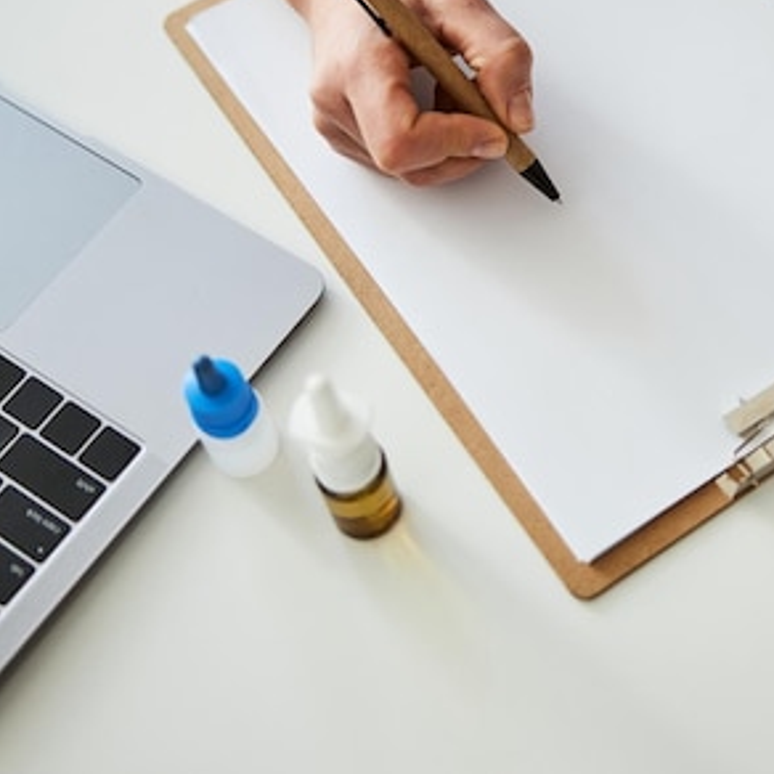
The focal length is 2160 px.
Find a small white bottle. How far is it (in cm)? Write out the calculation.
Position in the image: (345, 459)
Edge pixels: (306, 380), (380, 534)
Apparent size = sqrt((380 - 306)**2 + (534 - 380)**2) = 171 px
Actual size ~ 6.6 cm
Depth = focal length * actual size / apparent size = 2160 * 6.6 / 171 = 83.4 cm
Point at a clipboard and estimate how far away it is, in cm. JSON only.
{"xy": [645, 197], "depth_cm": 94.7}
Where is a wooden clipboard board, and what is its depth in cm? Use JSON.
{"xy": [406, 332], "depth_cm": 91.6}
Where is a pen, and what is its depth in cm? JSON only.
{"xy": [425, 49], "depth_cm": 91.9}
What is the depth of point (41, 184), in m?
0.948
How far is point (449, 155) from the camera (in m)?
0.923
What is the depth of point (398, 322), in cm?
91.9
